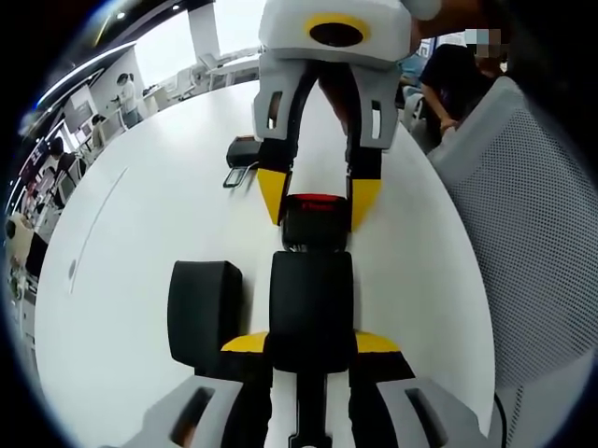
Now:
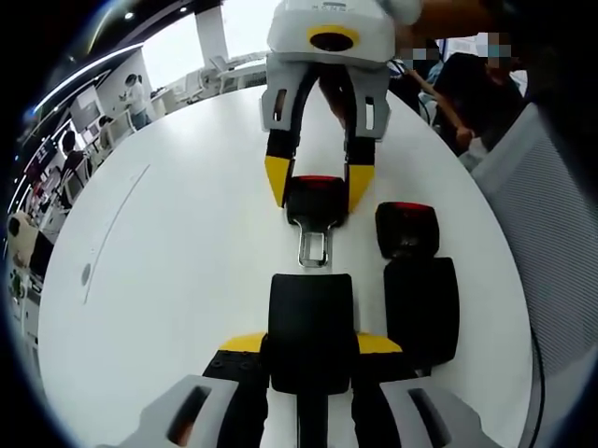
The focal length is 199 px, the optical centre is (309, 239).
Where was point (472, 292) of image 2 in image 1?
[407, 285]
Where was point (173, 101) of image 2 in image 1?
[165, 98]
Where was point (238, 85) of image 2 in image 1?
[227, 82]
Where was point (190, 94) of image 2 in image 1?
[181, 91]
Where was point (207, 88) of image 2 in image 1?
[199, 85]
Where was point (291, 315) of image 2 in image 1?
[184, 286]
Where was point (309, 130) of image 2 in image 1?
hidden
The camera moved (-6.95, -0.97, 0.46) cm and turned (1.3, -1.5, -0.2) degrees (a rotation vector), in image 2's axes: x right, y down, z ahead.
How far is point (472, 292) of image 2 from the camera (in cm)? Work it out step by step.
Match in image 1: (407, 285)
Lens distortion: too large to triangulate
Depth by eye ≈ 13.3 cm
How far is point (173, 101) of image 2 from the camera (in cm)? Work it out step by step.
Match in image 1: (165, 98)
Lens distortion: too large to triangulate
Depth by eye ≈ 222.4 cm
